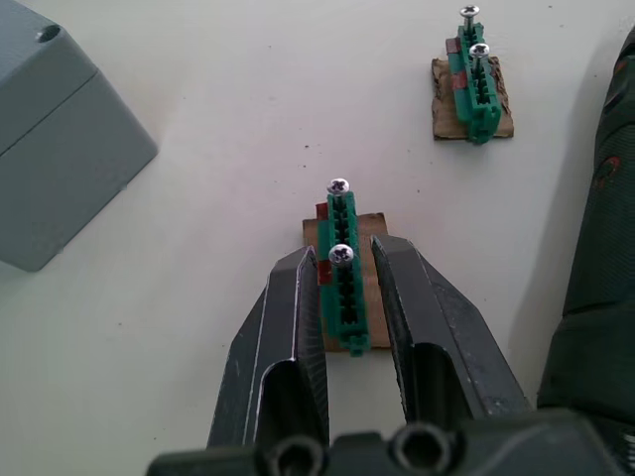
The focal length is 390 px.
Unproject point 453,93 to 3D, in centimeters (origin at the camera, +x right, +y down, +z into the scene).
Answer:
(4.7, -5.1, 13.9)

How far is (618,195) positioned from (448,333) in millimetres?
77

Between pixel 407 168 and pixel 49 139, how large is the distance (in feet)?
0.39

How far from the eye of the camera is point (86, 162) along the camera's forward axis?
13.3cm

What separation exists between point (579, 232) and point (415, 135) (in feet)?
0.21

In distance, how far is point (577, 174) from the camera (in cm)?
12.9

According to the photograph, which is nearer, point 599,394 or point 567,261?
point 599,394

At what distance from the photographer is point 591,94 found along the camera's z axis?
14.2cm

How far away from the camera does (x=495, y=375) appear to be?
0.187 ft

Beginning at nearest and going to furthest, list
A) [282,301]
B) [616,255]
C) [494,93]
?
[282,301] < [616,255] < [494,93]

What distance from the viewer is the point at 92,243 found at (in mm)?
137

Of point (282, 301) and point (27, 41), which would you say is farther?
point (27, 41)

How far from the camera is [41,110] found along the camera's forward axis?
0.368 feet

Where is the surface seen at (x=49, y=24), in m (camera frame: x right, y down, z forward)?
(-0.077, -0.060, 0.107)

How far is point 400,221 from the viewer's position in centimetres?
12.9

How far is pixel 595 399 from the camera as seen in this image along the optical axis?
0.265 ft

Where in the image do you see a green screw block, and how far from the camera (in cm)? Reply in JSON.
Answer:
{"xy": [341, 278], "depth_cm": 10.5}
